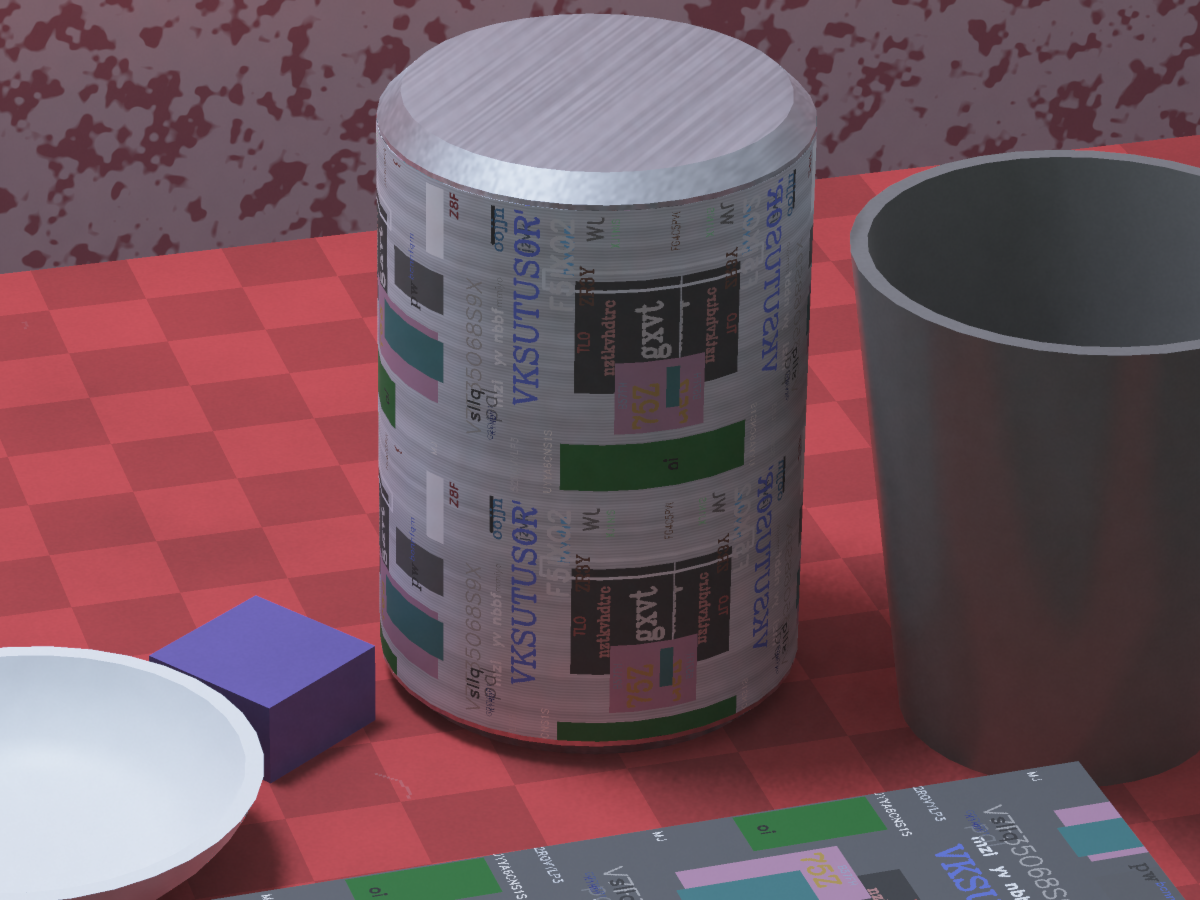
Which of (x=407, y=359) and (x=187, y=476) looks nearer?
(x=407, y=359)

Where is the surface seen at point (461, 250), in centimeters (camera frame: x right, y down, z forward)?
(-2.3, -3.3, 81.6)

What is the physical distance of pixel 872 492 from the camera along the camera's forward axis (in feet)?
3.094

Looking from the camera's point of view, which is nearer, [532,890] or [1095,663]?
[532,890]

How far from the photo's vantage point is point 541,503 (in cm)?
83.1

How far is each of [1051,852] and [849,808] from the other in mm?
33

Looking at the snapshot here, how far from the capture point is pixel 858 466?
0.952 m

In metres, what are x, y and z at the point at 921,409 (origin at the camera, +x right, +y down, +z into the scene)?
(0.053, -0.007, 0.820)

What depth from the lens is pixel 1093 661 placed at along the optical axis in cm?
83.4

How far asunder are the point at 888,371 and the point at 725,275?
0.105 feet

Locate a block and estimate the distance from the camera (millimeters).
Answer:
(282, 678), 849 millimeters

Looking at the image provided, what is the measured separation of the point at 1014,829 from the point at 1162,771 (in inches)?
2.99

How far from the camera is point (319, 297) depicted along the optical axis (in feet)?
3.326

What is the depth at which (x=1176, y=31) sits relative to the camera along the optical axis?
117.5 centimetres

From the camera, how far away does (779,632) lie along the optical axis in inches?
34.03

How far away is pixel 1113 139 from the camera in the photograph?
1.184 metres

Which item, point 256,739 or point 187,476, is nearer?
point 256,739

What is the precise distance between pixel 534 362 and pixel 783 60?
1.120 ft
